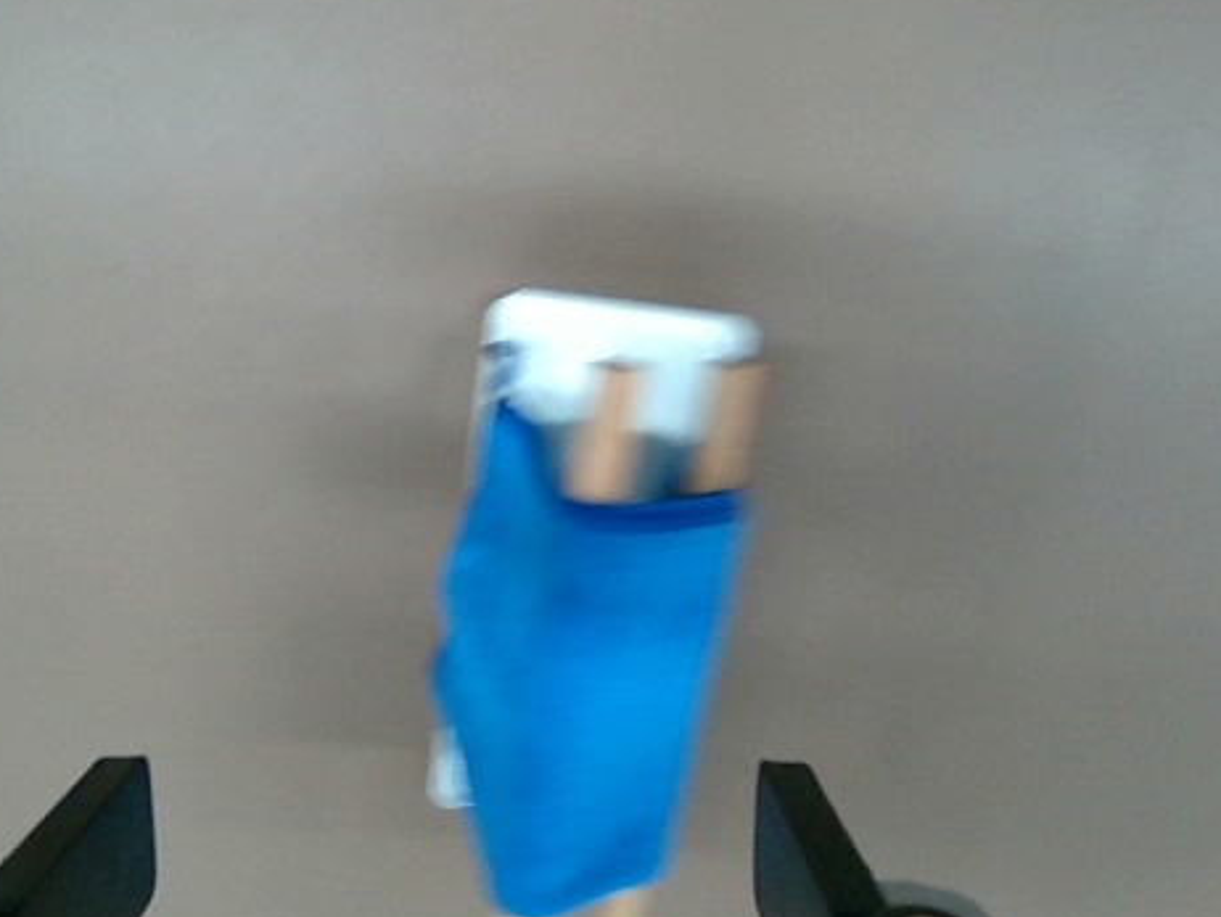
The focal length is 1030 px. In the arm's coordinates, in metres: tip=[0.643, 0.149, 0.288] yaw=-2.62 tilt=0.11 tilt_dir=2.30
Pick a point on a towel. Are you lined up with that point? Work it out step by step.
Towel: at (593, 667)
Spot straight below the gripper: (476, 488)
Offset right in the image: about 0.038 m
Offset up in the image: about -0.050 m
Image right, in the arm's axes = (cos(yaw), sin(yaw)) = (cos(-2.62), sin(-2.62)) = (-0.867, -0.498)
Image up, in the arm's axes = (-sin(yaw), cos(yaw)) = (0.498, -0.867)
Move = offset right * image right + offset up * image up = 0.038 * (-0.867, -0.498) + (-0.050) * (0.498, -0.867) = (-0.058, 0.024) m
New position = tip + move = (0.643, 0.149) + (-0.058, 0.024) = (0.585, 0.173) m
Length of the move = sqrt((-0.058)^2 + 0.024^2) = 0.063 m
Lined up (within 0.02 m)? 0.063 >= 0.02, so no
